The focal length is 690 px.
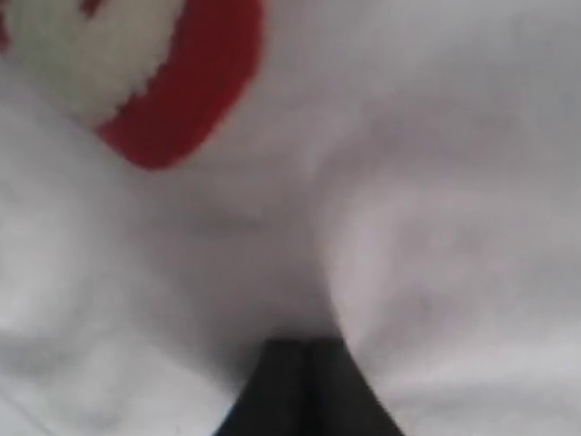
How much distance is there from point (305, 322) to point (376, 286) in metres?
0.013

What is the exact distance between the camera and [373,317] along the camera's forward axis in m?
0.106

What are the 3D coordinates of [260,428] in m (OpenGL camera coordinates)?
(-0.004, -0.026, -0.087)

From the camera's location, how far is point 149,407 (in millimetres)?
121

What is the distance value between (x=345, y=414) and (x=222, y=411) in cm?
3.2

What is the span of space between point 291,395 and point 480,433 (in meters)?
0.029

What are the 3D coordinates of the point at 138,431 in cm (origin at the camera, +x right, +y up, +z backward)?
(-2.6, -3.7, -12.2)

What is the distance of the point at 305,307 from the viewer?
10.9 centimetres

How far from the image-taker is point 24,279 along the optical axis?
0.399ft

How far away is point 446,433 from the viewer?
0.104 metres

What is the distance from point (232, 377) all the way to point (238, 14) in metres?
0.059

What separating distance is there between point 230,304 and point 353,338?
0.82 inches

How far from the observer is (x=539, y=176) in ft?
0.310

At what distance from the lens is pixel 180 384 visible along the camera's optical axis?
119 mm

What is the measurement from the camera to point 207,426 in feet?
0.386

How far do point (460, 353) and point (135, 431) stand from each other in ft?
0.191

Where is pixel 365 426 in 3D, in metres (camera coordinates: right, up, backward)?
(0.009, -0.026, -0.088)

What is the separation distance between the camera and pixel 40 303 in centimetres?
12.2
